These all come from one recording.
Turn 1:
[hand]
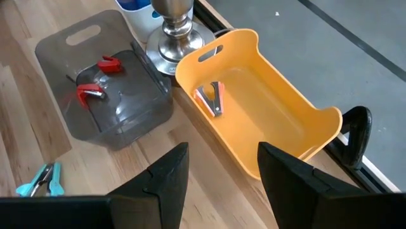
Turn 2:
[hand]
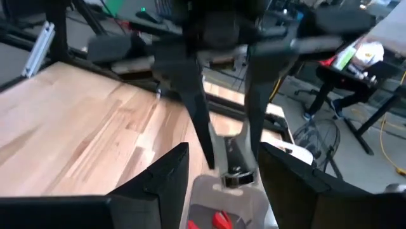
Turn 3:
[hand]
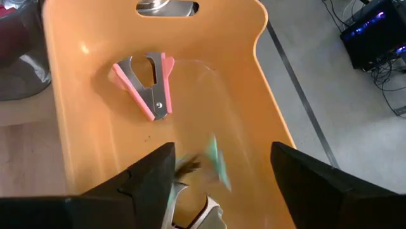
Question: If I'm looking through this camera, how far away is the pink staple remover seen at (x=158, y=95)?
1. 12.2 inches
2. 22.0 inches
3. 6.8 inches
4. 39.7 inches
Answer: 3

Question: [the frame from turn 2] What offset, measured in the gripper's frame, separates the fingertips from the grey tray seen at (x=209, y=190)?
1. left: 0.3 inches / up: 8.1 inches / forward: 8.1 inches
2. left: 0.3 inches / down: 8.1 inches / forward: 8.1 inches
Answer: 2

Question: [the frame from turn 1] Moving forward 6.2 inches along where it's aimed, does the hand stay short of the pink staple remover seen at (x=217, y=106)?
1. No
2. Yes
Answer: 2

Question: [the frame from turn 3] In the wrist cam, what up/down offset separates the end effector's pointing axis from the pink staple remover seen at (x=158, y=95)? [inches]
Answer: Up: 0.4 inches.

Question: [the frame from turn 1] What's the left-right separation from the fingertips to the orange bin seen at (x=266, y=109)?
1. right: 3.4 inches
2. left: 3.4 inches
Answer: 1

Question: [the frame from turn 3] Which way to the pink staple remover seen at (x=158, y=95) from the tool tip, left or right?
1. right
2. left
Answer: 2

